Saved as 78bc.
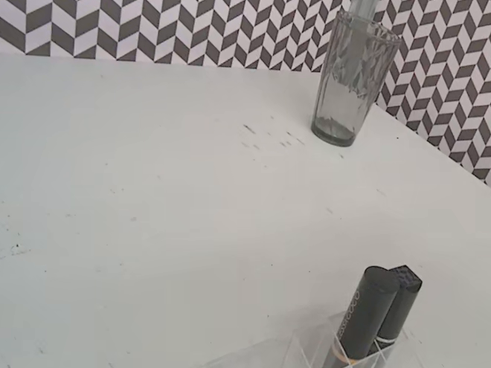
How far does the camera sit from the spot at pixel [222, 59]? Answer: Around 30.3 inches
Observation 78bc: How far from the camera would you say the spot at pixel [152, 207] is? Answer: Around 17.4 inches
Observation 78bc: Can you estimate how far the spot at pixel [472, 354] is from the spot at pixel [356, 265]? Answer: Around 4.7 inches
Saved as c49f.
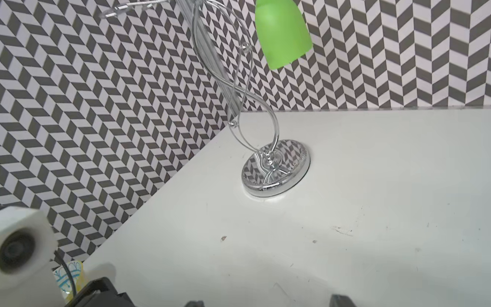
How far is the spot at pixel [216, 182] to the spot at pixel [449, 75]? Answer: Around 19.0 inches
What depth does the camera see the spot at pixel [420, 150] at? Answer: Around 15.5 inches
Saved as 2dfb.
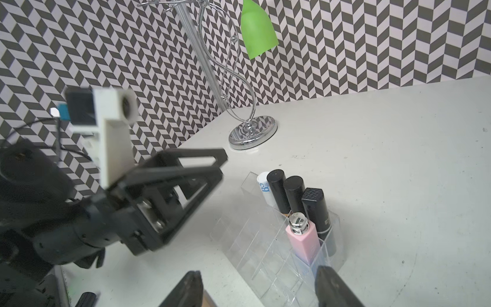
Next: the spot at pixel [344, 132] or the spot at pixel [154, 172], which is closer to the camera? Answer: The spot at pixel [154, 172]
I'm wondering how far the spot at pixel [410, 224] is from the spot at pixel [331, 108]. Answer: Around 14.2 inches
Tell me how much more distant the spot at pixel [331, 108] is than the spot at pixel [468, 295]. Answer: Around 14.5 inches
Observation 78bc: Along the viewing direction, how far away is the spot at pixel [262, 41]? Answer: Around 31.3 inches
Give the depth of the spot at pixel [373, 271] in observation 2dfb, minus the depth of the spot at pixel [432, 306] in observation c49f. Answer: -1.5 inches
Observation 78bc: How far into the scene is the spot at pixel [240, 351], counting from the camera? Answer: Around 12.3 inches
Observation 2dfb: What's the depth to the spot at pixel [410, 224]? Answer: Around 8.8 inches
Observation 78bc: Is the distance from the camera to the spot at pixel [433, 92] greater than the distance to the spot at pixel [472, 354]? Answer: Yes
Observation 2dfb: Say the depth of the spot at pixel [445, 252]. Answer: Around 7.5 inches
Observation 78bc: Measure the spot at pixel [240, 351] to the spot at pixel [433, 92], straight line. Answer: Around 24.3 inches
